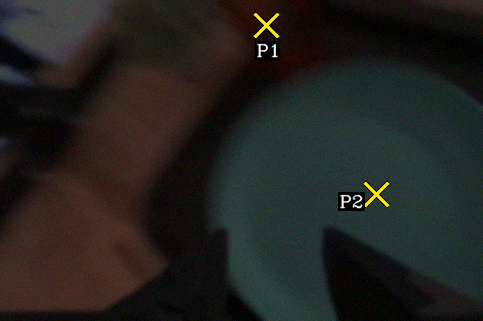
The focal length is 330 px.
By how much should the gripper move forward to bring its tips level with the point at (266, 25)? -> 257 mm
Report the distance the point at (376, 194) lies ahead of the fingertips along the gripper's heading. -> 185 mm
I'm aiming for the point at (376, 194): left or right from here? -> Right
